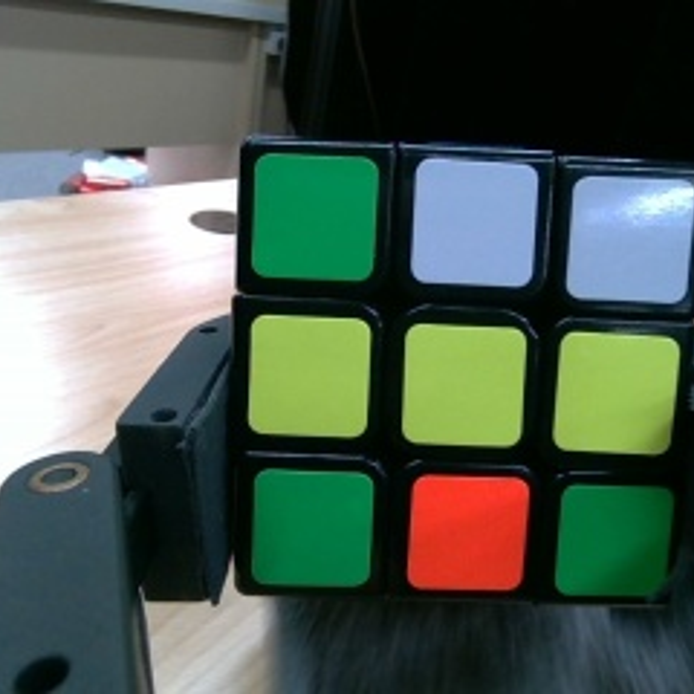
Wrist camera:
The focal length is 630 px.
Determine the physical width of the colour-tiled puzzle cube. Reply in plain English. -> The colour-tiled puzzle cube: about 6.1cm.
